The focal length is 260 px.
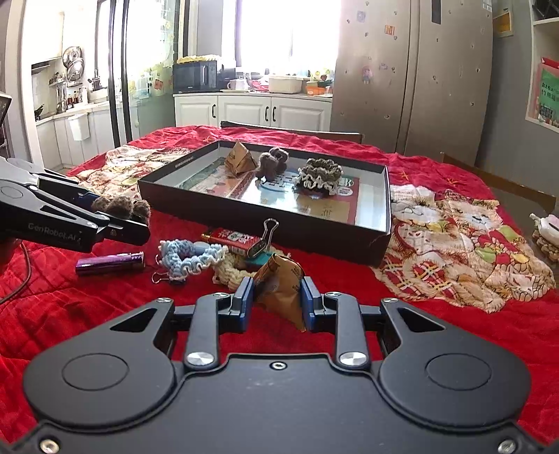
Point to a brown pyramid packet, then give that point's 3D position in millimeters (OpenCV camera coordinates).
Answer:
(279,283), at (1, 34, 137)

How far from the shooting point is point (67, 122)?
2.285 m

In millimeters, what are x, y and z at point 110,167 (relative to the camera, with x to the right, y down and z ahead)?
(-359, -111, 469)

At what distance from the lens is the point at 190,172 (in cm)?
41.9

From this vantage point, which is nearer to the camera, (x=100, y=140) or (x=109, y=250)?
(x=109, y=250)

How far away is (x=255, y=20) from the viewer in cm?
188.1

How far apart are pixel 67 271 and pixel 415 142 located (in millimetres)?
1545

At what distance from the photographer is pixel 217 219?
29.7 cm

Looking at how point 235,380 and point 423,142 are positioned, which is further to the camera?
point 423,142

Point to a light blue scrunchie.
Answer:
[190,258]

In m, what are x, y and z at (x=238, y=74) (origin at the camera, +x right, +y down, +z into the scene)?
(-0.348, -1.274, 2.024)

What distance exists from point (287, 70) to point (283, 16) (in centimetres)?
55.7

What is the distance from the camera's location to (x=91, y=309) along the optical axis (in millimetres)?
178

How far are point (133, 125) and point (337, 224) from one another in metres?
2.239

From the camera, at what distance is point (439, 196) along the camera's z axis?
1.316 feet

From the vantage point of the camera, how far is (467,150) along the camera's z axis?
1177 millimetres

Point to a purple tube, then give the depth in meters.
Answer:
(110, 262), 0.224 meters

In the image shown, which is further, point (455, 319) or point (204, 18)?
point (204, 18)

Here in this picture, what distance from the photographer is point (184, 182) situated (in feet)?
1.299

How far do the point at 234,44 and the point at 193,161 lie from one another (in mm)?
2218
